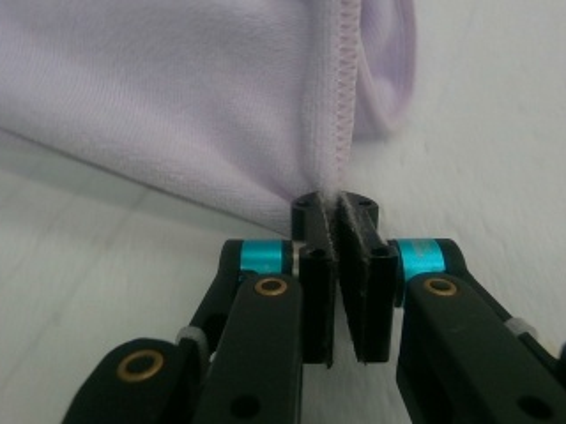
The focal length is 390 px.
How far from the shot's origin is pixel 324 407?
0.312 ft

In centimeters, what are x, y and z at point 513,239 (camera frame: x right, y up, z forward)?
(6.9, -0.8, 11.3)

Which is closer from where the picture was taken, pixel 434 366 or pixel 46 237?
pixel 434 366

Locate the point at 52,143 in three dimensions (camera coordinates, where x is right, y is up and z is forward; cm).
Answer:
(-7.0, 2.1, 11.7)

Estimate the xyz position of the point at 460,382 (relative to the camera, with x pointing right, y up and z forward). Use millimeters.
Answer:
(24, -23, 52)

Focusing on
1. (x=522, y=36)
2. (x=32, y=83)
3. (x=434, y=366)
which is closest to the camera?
(x=434, y=366)

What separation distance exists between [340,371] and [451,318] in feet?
0.111

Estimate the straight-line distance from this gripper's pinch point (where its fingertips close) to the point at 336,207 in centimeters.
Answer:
1.5

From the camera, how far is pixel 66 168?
119mm

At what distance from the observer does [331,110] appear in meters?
0.103

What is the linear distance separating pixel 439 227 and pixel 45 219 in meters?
0.122

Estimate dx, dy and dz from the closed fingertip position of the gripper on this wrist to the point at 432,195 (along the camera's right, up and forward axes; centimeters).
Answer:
(3.6, 1.2, 0.8)

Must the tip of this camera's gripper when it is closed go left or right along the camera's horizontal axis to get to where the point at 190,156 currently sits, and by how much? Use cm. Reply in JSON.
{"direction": "left", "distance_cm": 3.8}

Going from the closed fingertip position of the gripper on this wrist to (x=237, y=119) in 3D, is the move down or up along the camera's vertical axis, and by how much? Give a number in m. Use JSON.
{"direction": "up", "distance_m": 0.033}

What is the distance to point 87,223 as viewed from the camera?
120mm

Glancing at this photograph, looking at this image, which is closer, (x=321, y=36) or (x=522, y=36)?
(x=321, y=36)

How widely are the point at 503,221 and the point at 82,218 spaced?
0.426 ft

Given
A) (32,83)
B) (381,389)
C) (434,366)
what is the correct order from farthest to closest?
(32,83) > (381,389) > (434,366)

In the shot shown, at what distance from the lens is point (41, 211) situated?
0.402ft

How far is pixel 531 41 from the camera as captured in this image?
0.149 metres

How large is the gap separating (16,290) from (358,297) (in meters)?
0.097

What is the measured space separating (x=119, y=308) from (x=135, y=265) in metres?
0.013

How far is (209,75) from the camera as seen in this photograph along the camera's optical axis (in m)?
0.113

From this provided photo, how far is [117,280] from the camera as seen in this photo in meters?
0.111

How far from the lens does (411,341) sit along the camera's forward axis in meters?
0.069

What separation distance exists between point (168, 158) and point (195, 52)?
0.032 metres

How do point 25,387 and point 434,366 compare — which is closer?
point 434,366
